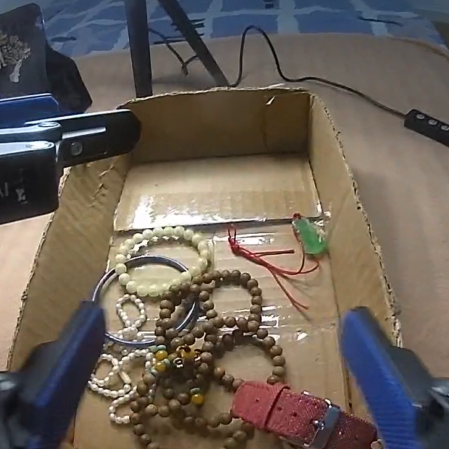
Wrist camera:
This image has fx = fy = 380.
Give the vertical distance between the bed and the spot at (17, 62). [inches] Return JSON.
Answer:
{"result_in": 3.6}
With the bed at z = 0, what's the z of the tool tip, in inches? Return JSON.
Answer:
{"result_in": 3.7}
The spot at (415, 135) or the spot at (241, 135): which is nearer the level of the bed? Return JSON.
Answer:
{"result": "spot at (415, 135)"}
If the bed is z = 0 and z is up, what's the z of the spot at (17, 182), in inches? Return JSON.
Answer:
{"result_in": 6.2}
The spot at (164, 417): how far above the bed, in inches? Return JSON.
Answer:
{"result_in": 0.6}
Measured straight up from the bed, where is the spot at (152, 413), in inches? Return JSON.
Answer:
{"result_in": 0.7}
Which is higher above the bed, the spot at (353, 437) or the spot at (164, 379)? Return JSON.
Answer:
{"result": "spot at (353, 437)"}
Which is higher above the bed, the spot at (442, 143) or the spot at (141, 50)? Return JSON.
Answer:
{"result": "spot at (141, 50)"}
